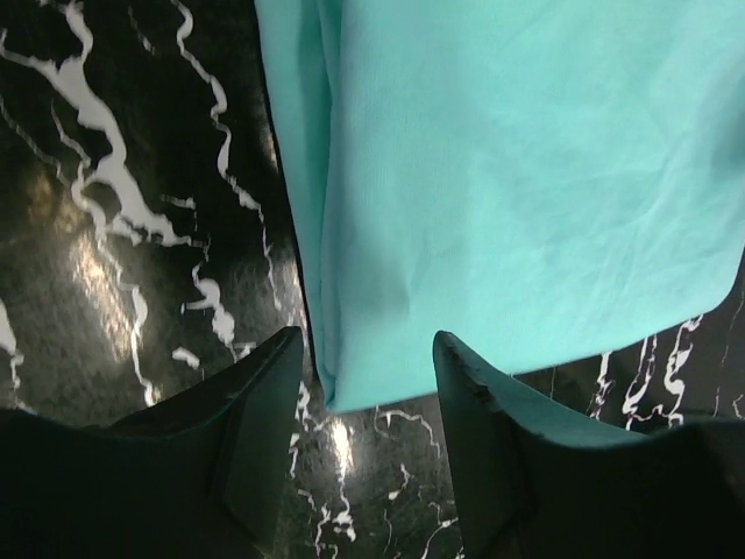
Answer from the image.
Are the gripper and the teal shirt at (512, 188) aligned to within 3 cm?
No
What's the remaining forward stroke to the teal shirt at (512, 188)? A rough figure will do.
7 cm
